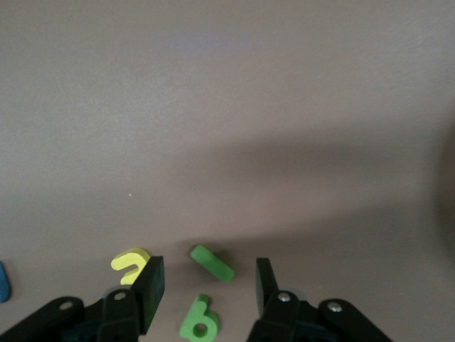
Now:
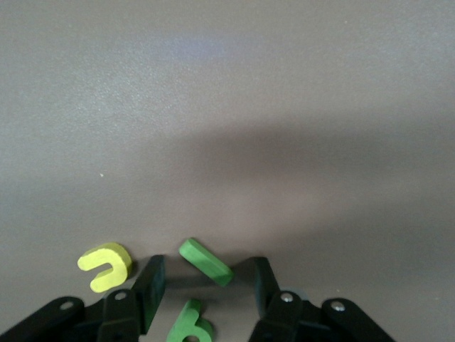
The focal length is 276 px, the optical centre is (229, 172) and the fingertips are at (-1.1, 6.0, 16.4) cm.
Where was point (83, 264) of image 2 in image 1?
[115, 265]
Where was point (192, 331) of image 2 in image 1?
[201, 320]
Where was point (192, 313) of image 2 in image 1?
[201, 304]
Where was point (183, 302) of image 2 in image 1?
[194, 295]
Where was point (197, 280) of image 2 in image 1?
[205, 277]
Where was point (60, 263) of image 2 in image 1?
[96, 264]
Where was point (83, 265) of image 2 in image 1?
[115, 266]
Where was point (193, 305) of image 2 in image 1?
[201, 298]
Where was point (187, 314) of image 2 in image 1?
[197, 305]
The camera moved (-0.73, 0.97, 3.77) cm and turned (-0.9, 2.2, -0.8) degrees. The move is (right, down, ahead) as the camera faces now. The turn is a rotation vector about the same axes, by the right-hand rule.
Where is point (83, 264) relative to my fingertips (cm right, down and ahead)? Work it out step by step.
Same point in image 1: (115, 265)
Lens distortion: small
With the camera's turn undone = (115, 265) rotated by (0.9, -2.2, 0.8) degrees = (102, 260)
Shift in x = 102 - 83 = 19 px
Pixels from centre = 102 - 229 = -127 px
Depth = (focal length * move right - pixels from centre * move ahead) / shift = (276 * (-0.73) - (-127) * 3.77) / 19 = (-201.48 - (-478.79)) / 19 = 277.31 / 19 = 14.6 cm
Right of the camera = (x - centre x) * depth / focal length = (83 - 229) * 14.6 / 276 = -7.7 cm
Down from the camera = (y - centre y) * depth / focal length = (264 - 172) * 14.6 / 276 = 4.9 cm
From the fingertips = (right, down, depth) - fingertips = (-7.7, 4.9, 14.6) - (-1.1, 6.0, 16.4) = (-6.6, -1.1, -1.8) cm
Between the fingers? no
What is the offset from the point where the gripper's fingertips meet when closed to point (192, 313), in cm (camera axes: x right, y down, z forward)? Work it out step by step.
Same point in image 1: (201, 304)
Lens distortion: small
With the camera's turn undone = (201, 304) rotated by (0.9, -2.2, 0.8) degrees = (189, 299)
Shift in y = 299 - 313 = -14 px
Pixels from centre = 299 - 172 = 127 px
Depth = (focal length * move down - pixels from centre * move ahead) / shift = (276 * 0.97 - 127 * 3.77) / (-14) = (267.72 - 478.79) / (-14) = -211.07 / (-14) = 15.1 cm
Right of the camera = (x - centre x) * depth / focal length = (192 - 229) * 15.1 / 276 = -2.0 cm
Down from the camera = (y - centre y) * depth / focal length = (313 - 172) * 15.1 / 276 = 7.7 cm
From the fingertips = (right, down, depth) - fingertips = (-2.0, 7.7, 15.1) - (-1.1, 6.0, 16.4) = (-0.9, 1.7, -1.3) cm
Between the fingers? maybe
